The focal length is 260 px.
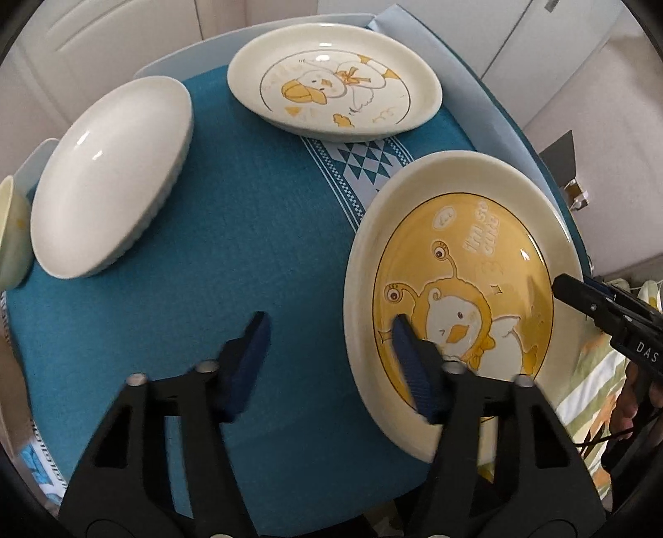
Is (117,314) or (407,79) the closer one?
(117,314)

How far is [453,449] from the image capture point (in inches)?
1.63

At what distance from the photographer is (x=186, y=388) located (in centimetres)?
6.2

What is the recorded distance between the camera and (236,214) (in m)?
0.160

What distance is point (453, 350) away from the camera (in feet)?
0.433

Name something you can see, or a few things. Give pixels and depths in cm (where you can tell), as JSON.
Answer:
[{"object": "blue tablecloth", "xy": [232, 256], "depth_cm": 15.3}, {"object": "duck plate", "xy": [331, 78]}, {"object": "yellow cartoon plate", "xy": [464, 289], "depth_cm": 14.0}]

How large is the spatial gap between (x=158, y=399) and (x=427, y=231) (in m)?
0.151

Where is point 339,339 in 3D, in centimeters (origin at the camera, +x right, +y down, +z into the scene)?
(0.5, 4.9, 14.6)

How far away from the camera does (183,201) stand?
0.512 feet

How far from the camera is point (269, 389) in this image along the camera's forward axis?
13.6 cm

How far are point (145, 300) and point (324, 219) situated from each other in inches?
5.30

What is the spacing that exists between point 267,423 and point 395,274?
11.8 centimetres

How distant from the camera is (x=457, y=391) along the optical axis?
0.197 feet

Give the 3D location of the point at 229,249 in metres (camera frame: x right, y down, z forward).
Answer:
(-0.065, -0.006, 0.154)

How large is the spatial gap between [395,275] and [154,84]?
0.752 ft

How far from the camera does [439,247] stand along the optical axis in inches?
5.60
